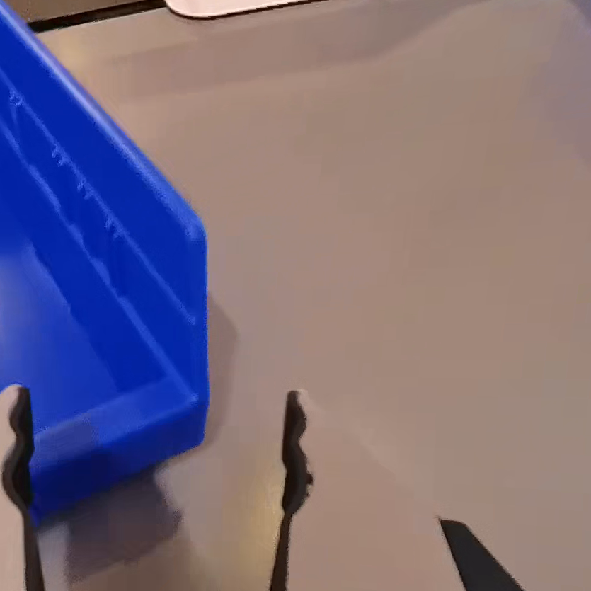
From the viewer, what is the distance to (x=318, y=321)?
276 mm

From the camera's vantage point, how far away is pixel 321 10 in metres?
0.516

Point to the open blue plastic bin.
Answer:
[105, 175]

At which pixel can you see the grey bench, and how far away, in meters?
(473, 277), 0.309 meters

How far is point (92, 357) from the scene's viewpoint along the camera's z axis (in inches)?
9.45

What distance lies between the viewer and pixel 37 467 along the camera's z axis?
147 mm

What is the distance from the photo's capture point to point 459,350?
27.3cm

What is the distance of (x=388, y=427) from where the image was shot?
0.238 meters

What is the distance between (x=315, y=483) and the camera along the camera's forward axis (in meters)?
0.097
